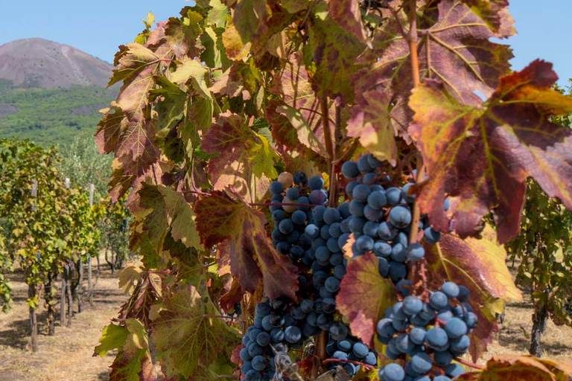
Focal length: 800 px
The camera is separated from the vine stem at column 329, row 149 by 74.2 centimeters.
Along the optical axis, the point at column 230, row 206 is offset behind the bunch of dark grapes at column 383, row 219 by 15.6 centimeters.
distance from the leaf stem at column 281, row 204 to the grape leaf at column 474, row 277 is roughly 18.5 centimeters
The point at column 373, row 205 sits 58.9 centimeters from the camera.
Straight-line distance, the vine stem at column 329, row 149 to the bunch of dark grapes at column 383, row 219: 15.7 centimeters.
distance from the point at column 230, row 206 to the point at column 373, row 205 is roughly 20.4 centimeters
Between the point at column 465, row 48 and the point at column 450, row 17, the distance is 2.7 centimeters.
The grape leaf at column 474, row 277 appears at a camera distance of 63.2 centimeters.
